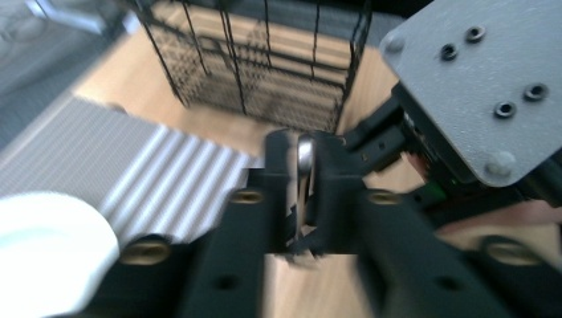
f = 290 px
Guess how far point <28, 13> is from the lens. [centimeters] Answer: About 162.2 centimeters from the camera.
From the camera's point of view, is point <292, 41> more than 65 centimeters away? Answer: No.
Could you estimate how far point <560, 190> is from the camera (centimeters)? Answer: Depth: 10.3 centimeters.
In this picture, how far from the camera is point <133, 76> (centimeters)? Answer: 41.0 centimeters, roughly.
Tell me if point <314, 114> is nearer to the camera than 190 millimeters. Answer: No.
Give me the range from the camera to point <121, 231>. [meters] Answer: 0.294 meters from the camera.
